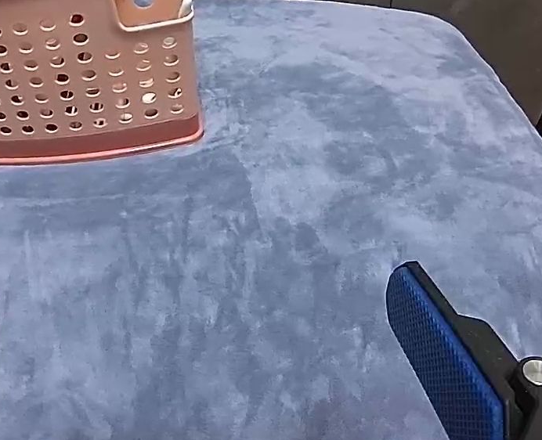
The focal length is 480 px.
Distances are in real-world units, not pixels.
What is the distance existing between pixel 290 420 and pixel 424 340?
0.166m

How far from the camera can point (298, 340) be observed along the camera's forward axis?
26.7 cm

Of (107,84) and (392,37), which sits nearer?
(107,84)

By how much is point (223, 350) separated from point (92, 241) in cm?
11.2

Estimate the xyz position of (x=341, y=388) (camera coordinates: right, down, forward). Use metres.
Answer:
(0.040, 0.091, 0.250)

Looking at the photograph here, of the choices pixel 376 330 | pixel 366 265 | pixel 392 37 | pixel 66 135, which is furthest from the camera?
pixel 392 37

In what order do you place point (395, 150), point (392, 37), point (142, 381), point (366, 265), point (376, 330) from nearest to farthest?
point (142, 381) < point (376, 330) < point (366, 265) < point (395, 150) < point (392, 37)

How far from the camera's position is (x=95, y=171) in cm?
34.0

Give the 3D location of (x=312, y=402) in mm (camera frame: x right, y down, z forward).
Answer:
(24, 97, 244)

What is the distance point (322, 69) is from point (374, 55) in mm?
66

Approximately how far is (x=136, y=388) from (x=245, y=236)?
0.116 metres

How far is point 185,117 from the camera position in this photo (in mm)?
349

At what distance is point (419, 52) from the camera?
0.464 meters

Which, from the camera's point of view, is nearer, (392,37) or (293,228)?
(293,228)

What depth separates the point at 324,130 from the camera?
0.371 metres

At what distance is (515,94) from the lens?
3.504 feet

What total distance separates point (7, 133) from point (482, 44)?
0.964 m

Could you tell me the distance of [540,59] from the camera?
988 mm

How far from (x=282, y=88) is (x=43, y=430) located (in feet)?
1.049

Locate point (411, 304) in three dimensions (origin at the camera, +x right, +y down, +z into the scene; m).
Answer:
(0.030, 0.019, 0.100)

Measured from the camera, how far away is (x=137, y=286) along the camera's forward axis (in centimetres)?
28.1

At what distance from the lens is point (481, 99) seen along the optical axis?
414 mm

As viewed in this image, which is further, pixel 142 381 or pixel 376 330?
pixel 376 330
